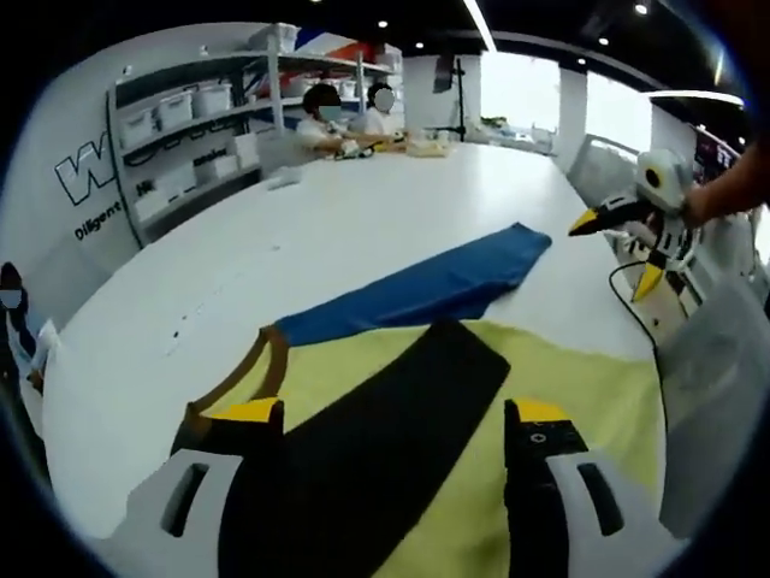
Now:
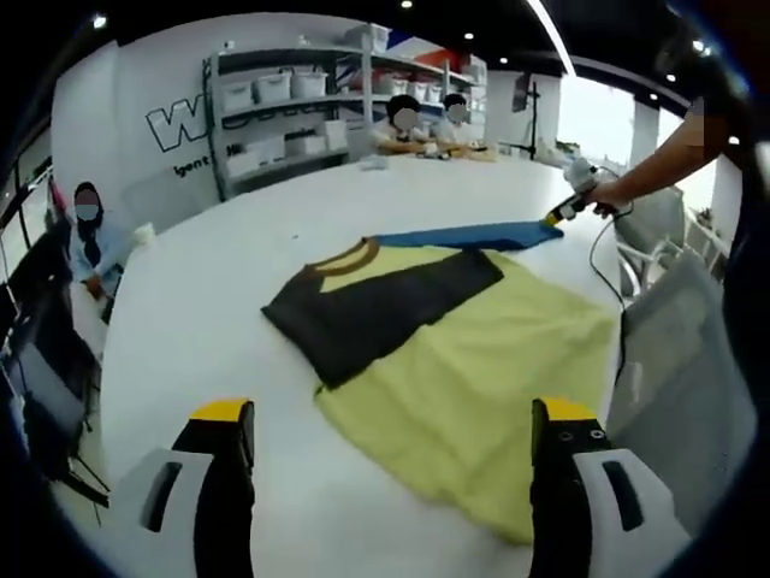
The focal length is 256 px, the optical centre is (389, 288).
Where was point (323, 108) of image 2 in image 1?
[231, 124]
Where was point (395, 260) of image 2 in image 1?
[319, 381]
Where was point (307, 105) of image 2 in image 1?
[212, 123]
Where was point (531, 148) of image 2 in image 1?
[460, 129]
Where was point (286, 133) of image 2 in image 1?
[195, 158]
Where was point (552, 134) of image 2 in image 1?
[476, 111]
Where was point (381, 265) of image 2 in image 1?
[298, 397]
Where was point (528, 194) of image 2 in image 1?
[484, 186]
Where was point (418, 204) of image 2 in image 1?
[341, 233]
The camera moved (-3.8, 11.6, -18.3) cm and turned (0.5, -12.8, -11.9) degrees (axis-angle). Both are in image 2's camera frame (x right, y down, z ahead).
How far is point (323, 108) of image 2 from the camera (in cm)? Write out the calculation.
Same point in image 1: (231, 124)
Lens distortion: too large to triangulate
Estimated depth: about 238.2 cm
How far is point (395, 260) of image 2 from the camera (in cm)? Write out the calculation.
Same point in image 1: (319, 381)
Lens distortion: small
Corrected for the turn = (319, 381) rotated by (-0.5, 12.8, 11.9) degrees = (360, 370)
Parallax in y = 370 - 260 = 110 px
Pixels from centre = 370 - 288 = 82 px
Depth = (focal length * move down - pixels from centre * move ahead) / parallax = (256 * 11.6 - 82 * (-18.3)) / 110 = (2969.6 - (-1500.6)) / 110 = 4470.2 / 110 = 40.6 cm
